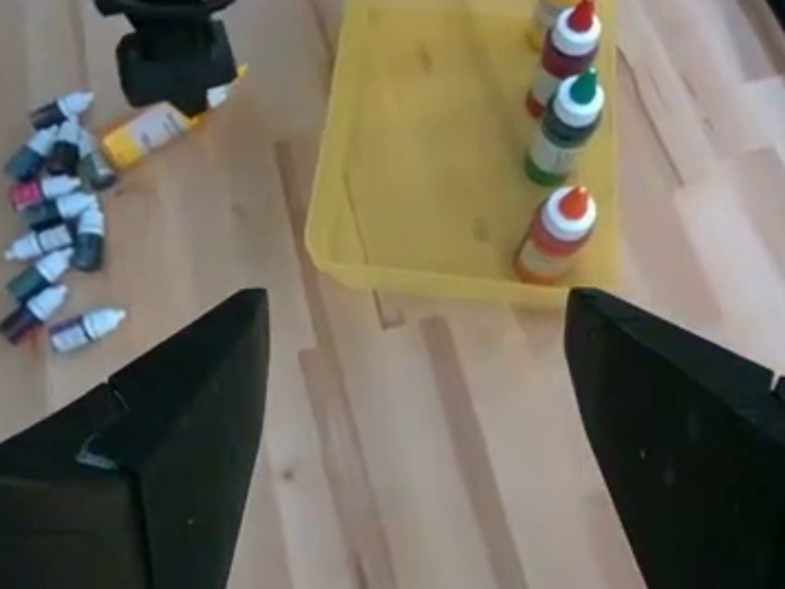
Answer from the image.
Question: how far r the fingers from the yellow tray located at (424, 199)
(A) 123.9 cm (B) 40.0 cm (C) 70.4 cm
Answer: B

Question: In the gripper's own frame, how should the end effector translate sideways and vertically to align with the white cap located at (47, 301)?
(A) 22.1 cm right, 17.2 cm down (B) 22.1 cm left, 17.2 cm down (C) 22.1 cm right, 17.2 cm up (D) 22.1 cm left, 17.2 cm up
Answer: B

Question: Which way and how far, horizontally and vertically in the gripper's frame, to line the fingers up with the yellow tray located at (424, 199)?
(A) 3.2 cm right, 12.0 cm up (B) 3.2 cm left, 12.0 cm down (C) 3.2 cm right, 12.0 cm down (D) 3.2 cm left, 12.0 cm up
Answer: C

